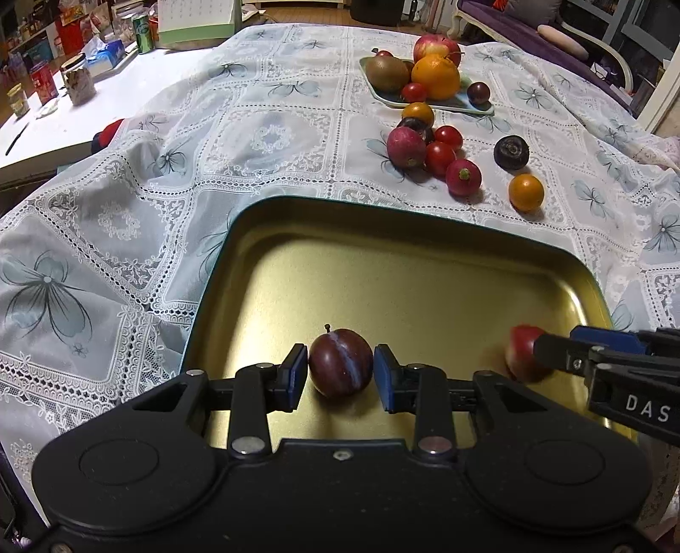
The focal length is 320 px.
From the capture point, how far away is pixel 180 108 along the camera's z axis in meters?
0.439

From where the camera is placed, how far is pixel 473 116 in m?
0.381

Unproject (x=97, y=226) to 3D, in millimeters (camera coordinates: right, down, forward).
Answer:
(-211, -44, 207)

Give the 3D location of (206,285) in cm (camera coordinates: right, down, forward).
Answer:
(-7.9, 0.4, 17.0)

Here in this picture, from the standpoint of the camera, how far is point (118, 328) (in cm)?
15.1

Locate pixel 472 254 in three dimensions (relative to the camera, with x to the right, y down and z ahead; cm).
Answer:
(10.9, -2.1, 25.0)

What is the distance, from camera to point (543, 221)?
0.283m

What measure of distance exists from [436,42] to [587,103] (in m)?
0.486

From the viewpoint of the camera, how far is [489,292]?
239 mm

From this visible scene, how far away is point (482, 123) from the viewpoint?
1.184 ft

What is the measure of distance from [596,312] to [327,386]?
247mm

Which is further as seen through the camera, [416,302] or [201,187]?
[201,187]

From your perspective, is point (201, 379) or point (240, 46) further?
point (240, 46)

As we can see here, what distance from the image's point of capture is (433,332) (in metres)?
0.216

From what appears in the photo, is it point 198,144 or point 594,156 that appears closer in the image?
point 198,144

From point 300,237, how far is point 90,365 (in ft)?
0.576

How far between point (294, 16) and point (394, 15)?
77.0cm

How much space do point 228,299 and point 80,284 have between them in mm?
110

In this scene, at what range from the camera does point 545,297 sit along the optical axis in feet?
0.800

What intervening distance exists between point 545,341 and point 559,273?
0.138m

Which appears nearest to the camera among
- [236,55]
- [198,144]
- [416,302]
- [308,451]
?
[308,451]

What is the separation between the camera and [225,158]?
0.274 metres

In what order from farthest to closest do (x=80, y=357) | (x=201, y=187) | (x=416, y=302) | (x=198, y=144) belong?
(x=198, y=144)
(x=201, y=187)
(x=416, y=302)
(x=80, y=357)
